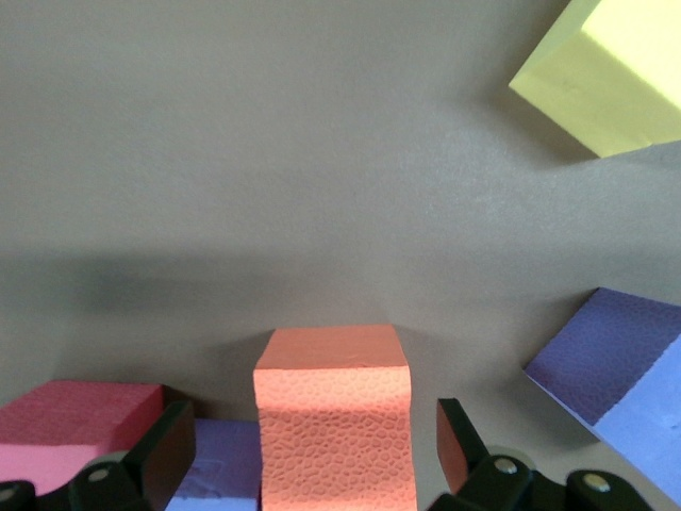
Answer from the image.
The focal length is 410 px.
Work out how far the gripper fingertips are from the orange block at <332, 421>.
0.5 inches
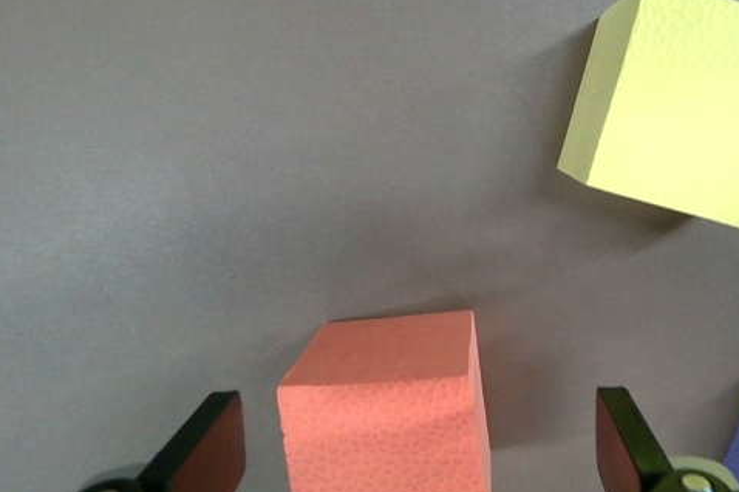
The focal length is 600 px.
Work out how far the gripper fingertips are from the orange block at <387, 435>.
0.9 inches
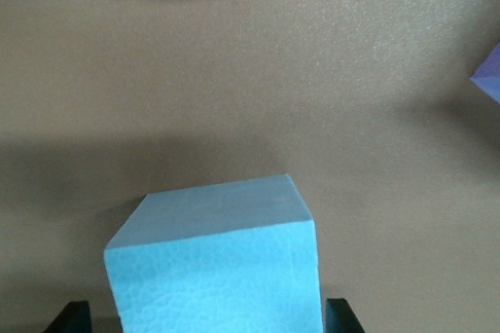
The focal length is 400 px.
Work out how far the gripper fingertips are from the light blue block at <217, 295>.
2.2 inches
